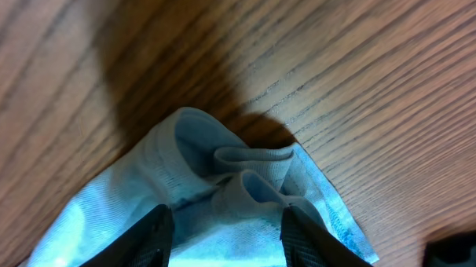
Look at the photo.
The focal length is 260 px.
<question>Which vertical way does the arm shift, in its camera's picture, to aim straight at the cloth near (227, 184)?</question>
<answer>Up</answer>
